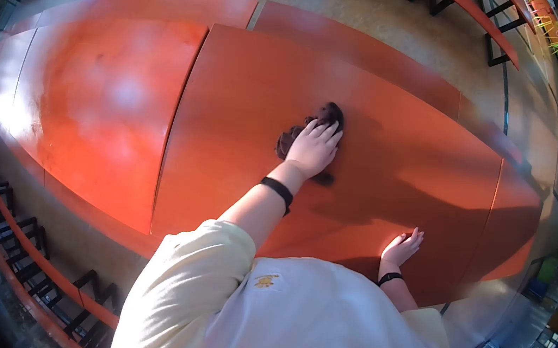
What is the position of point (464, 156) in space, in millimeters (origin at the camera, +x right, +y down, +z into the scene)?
(617, -39, 523)

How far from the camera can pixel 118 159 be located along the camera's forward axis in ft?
1.57

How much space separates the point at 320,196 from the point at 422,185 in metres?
0.31

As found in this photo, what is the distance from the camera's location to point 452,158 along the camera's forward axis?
0.52m

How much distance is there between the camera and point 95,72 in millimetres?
440

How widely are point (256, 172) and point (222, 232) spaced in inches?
8.30

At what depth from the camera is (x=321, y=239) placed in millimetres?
533

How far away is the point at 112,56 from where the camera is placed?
43.7 cm

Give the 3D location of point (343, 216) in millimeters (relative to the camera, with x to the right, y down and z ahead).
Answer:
(160, 108, 520)

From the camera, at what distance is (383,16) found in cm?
114.3

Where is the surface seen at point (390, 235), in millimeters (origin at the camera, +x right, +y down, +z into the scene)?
(320, 185, 554)

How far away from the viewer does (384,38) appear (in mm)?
1180

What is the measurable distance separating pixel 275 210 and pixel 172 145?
30.5cm

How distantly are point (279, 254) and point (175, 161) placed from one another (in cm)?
35.7

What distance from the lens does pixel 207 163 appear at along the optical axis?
0.49 metres

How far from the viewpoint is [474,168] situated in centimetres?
53.9

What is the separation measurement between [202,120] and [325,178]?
12.55 inches

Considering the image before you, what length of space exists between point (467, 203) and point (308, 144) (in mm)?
653
